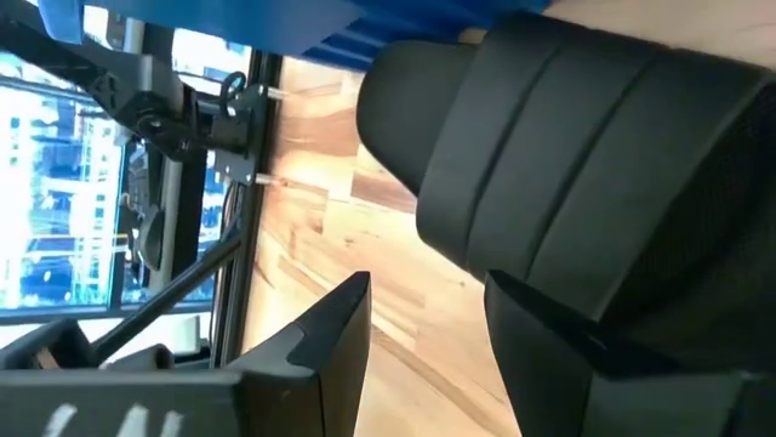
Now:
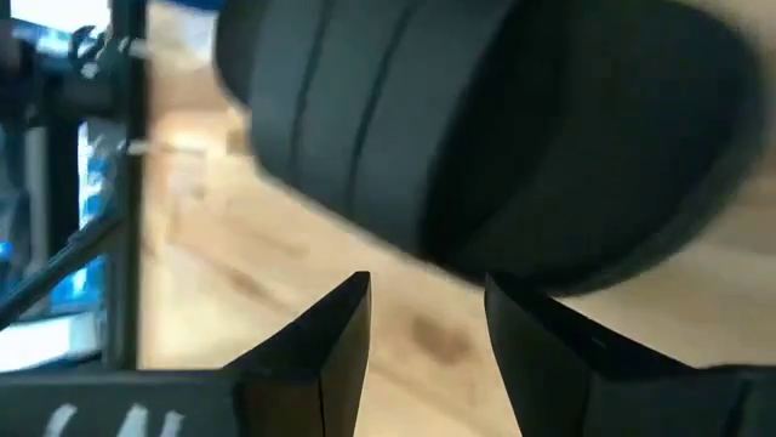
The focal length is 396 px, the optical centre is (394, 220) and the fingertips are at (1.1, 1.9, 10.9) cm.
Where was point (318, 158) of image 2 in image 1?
[495, 237]
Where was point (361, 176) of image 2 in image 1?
[541, 258]
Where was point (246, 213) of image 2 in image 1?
[366, 253]
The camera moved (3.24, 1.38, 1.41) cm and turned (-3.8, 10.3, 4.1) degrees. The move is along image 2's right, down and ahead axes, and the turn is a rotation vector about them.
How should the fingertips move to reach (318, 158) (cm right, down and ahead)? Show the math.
In image 1: (495, 237)
Lens distortion: small
Without the rotation = (495, 237) rotated by (3.8, -10.3, -4.1) degrees = (422, 206)
Disparity in x = 422 - 318 = 104 px
Pixels from centre = 422 - 394 = 28 px
Depth = (focal length * move right - pixels from centre * move ahead) / disparity = (396 * 3.24 - 28 * 1.41) / 104 = (1283.04 - 39.48) / 104 = 1243.56 / 104 = 12.0 cm
Right of the camera = (x - centre x) * depth / focal length = (318 - 394) * 12.0 / 396 = -2.3 cm
Down from the camera = (y - centre y) * depth / focal length = (158 - 220) * 12.0 / 396 = -1.9 cm
Offset = (right, down, depth) - fingertips = (-2.3, -1.9, 12.0) - (1.1, 1.9, 10.9) = (-3.4, -3.8, 1.1) cm
If I closed now, would that point be between the fingertips? no
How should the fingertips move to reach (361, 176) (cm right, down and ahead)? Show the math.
In image 1: (541, 258)
Lens distortion: small
Without the rotation = (541, 258) rotated by (3.8, -10.3, -4.1) degrees = (465, 223)
Disparity in x = 465 - 361 = 104 px
Pixels from centre = 465 - 394 = 71 px
Depth = (focal length * move right - pixels from centre * move ahead) / disparity = (396 * 3.24 - 71 * 1.41) / 104 = (1283.04 - 100.11) / 104 = 1182.93 / 104 = 11.4 cm
Right of the camera = (x - centre x) * depth / focal length = (361 - 394) * 11.4 / 396 = -0.9 cm
Down from the camera = (y - centre y) * depth / focal length = (176 - 220) * 11.4 / 396 = -1.3 cm
Offset = (right, down, depth) - fingertips = (-0.9, -1.3, 11.4) - (1.1, 1.9, 10.9) = (-2.0, -3.2, 0.5) cm
If I closed now, would that point be between the fingertips? no
